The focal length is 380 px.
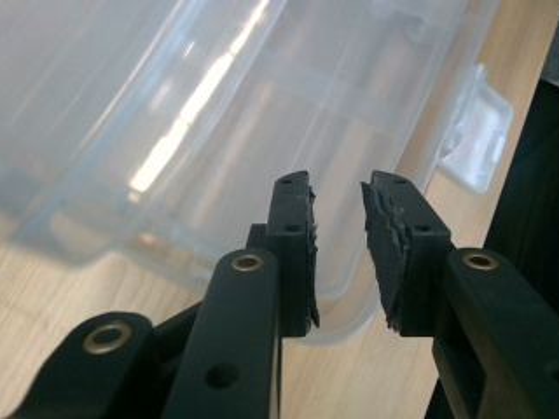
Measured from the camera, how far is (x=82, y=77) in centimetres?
33.6

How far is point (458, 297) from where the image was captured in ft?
0.221

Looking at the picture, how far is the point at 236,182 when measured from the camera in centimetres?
30.9

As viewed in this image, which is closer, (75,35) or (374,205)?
(374,205)

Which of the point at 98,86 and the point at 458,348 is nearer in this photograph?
the point at 458,348

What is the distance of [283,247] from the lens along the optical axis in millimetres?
84

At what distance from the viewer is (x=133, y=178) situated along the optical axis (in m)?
0.313

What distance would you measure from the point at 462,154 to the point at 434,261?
18.4 centimetres

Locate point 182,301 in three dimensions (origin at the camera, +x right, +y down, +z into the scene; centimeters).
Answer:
(-7.1, 6.8, 28.8)

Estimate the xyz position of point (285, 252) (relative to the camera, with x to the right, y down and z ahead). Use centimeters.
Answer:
(0.2, 0.9, 8.4)

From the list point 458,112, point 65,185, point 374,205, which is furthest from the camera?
point 65,185

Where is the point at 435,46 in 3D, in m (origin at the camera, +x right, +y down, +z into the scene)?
(0.144, -0.151, 0.336)

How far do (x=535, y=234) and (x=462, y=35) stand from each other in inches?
7.62

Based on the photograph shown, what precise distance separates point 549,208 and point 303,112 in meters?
0.225

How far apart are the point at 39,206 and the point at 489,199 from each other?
1.188ft

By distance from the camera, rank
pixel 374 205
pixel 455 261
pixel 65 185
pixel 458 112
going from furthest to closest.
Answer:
1. pixel 65 185
2. pixel 458 112
3. pixel 374 205
4. pixel 455 261

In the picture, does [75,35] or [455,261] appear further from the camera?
[75,35]

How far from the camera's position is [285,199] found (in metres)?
0.101

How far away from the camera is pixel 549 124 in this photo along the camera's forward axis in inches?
14.29

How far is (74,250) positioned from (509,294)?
0.308m

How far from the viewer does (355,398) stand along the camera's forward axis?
268 mm

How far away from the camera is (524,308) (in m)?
0.058

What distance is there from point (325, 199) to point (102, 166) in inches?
7.17
